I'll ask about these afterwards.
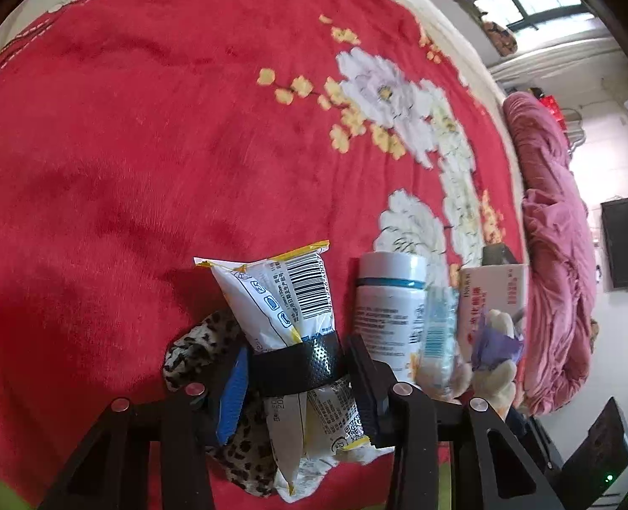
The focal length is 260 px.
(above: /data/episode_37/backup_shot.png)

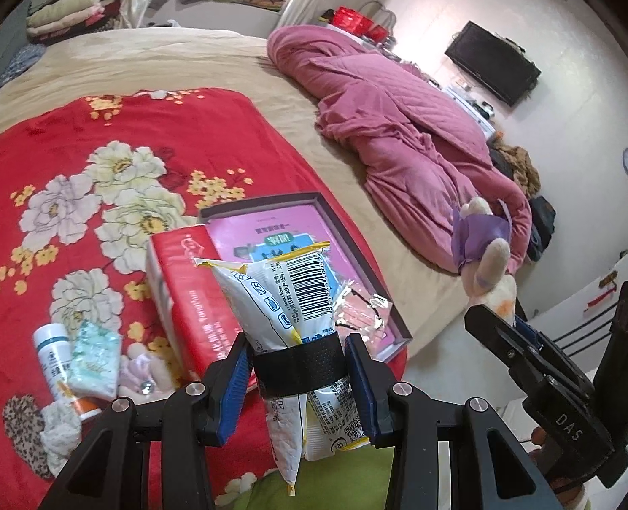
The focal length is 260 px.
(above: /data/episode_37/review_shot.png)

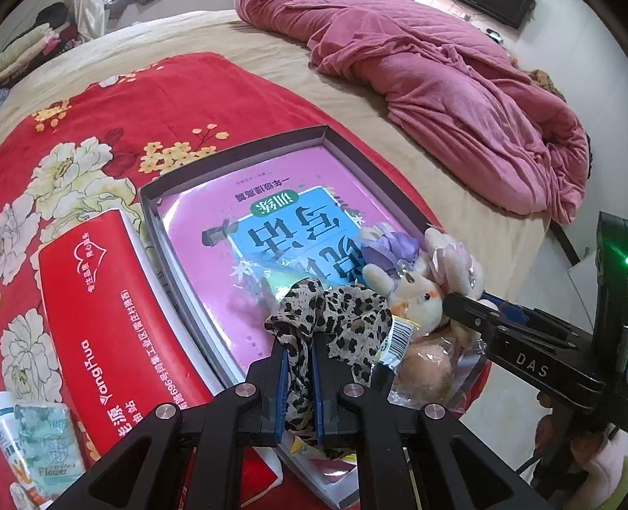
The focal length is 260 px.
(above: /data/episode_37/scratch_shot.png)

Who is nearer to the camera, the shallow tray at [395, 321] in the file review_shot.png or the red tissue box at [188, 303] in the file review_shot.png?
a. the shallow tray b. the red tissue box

b

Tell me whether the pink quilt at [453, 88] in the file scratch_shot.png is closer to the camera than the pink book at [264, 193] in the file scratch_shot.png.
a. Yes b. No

b

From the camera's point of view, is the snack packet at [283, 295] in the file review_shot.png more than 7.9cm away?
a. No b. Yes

b

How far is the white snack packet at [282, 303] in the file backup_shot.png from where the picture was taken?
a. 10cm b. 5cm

a

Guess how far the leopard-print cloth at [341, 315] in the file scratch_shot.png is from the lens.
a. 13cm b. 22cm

a

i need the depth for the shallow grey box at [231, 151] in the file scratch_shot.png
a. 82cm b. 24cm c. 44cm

b

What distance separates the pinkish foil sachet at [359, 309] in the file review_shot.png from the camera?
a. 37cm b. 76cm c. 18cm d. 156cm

a

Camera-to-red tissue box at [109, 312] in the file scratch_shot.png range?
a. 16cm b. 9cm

b

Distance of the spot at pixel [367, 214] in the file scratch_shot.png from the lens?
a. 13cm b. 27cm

b

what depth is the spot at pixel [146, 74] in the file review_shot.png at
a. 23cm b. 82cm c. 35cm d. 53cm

d

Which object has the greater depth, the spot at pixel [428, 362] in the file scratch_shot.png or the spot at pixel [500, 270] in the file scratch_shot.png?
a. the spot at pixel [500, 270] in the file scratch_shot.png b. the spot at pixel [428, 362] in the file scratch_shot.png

a

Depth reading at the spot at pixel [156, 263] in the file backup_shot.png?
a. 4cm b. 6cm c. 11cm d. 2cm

c

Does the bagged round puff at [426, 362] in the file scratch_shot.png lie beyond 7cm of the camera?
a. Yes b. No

a

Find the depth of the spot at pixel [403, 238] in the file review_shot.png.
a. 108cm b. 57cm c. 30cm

b

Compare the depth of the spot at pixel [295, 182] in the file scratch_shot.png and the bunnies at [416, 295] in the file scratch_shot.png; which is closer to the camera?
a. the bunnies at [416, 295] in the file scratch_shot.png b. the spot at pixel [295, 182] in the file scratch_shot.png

a

